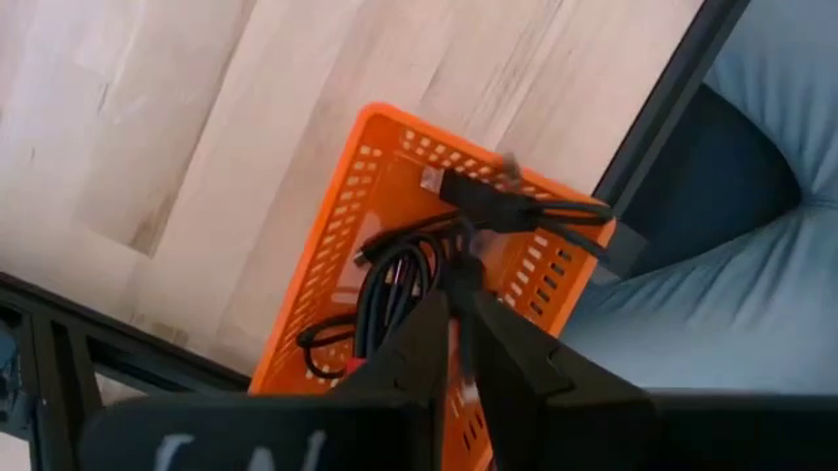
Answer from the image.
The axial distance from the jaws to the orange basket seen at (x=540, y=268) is 0.09 m.
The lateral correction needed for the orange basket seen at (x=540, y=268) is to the right.
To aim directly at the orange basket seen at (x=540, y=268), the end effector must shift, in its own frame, down.
